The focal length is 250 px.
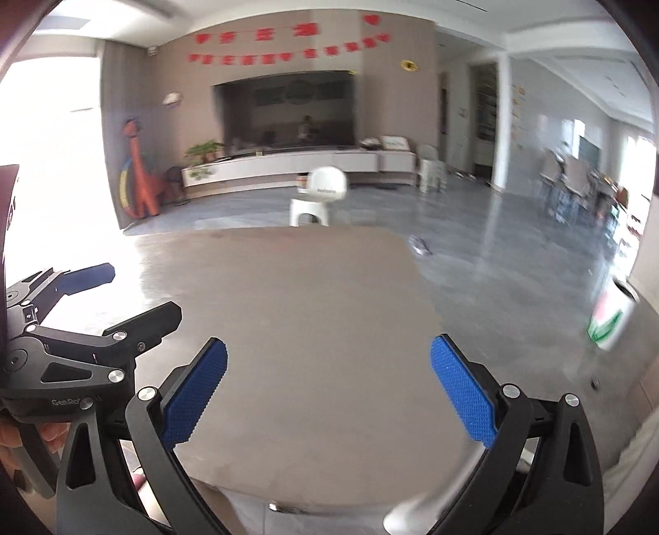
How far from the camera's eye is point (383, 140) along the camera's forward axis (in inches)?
99.39

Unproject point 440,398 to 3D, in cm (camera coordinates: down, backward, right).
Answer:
(16.6, -27.6, 14.6)

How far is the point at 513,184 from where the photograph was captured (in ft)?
9.245

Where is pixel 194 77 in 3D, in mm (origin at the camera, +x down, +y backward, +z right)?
(-2300, -2011, -1601)

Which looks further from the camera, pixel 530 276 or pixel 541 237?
pixel 541 237

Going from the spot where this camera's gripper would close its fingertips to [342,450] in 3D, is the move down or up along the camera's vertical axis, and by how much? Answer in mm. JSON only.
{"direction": "down", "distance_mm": 162}

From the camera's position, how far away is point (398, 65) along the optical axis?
210.2 centimetres

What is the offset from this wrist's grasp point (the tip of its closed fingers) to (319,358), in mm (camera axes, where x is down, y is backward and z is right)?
(88, -218, -14)

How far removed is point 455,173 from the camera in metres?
3.741

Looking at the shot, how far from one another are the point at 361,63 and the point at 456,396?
3134mm

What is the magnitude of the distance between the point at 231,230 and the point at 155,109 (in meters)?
2.992

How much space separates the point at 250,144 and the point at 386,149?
151.9 cm

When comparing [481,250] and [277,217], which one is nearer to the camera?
[481,250]

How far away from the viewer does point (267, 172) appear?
257.7 cm

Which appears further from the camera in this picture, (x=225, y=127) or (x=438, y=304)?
(x=225, y=127)

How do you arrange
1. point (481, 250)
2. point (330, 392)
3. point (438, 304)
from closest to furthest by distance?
point (330, 392) → point (438, 304) → point (481, 250)

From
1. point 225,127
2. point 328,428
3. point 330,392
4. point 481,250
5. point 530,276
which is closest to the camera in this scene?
point 328,428

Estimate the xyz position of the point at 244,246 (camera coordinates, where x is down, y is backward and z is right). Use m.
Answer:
(-0.067, -0.656, -0.228)

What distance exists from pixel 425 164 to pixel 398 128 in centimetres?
53.7

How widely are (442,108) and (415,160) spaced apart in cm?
190.7

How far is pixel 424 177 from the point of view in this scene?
2.608 m

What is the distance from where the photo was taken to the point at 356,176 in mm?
2708

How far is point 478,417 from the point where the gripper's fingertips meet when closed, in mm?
83

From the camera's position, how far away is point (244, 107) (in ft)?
7.360

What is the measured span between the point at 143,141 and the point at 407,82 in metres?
3.260

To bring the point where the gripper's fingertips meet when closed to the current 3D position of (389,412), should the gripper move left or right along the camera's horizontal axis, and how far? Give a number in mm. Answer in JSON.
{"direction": "right", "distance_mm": 72}

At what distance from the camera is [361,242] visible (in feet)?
2.170
